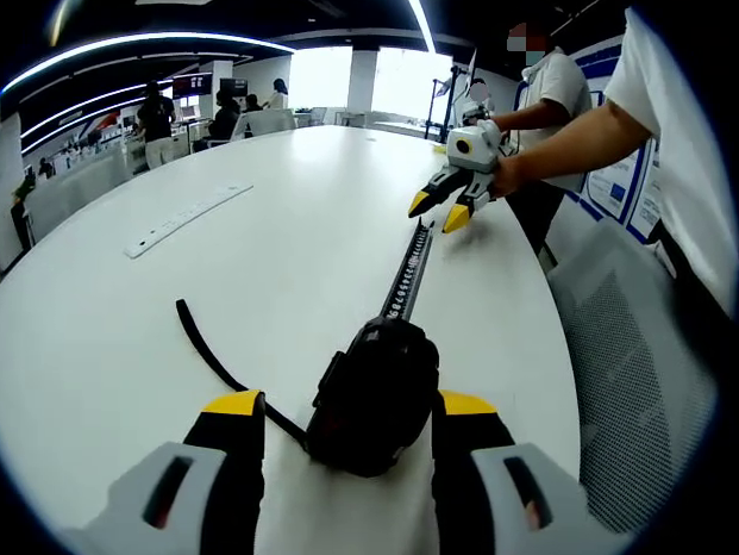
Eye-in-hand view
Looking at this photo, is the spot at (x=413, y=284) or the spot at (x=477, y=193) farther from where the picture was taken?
the spot at (x=477, y=193)
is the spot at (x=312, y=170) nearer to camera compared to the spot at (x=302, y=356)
no
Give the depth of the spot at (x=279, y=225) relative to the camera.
13.6 in
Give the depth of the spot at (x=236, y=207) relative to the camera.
15.0 in
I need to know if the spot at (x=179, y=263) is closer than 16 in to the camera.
yes
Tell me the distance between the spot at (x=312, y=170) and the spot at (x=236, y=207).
10.5 in
